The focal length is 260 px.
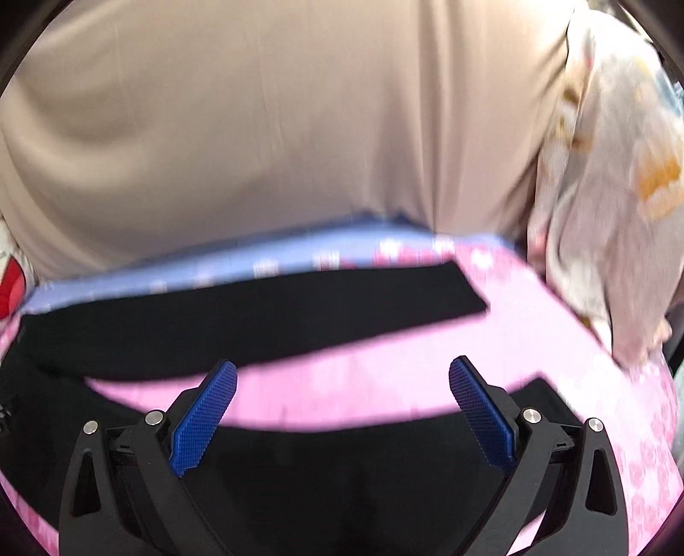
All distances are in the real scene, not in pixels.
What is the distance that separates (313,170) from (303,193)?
40mm

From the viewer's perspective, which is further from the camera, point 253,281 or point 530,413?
point 253,281

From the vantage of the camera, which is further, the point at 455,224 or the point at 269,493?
the point at 455,224

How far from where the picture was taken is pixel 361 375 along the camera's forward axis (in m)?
0.241

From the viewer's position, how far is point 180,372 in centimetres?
22.0

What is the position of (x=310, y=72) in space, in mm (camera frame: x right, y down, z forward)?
(-40, -256, 237)

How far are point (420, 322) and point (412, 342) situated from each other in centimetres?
2.4

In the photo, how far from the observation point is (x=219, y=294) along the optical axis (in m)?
0.310

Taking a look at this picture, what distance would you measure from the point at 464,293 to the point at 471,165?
211 millimetres

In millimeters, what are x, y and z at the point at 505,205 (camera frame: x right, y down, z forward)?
(302, -151, 412)

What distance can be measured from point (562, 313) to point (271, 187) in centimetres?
45.9

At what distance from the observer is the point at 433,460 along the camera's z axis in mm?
152

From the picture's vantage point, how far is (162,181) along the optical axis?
0.916ft

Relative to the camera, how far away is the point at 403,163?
0.363 meters

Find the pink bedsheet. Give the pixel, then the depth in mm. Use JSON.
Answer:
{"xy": [556, 342], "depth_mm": 244}

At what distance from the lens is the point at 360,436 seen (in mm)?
174

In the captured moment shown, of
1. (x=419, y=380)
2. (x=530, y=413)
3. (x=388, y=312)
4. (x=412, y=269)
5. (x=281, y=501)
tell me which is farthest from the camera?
(x=412, y=269)

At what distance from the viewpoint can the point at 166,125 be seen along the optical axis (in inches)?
8.97
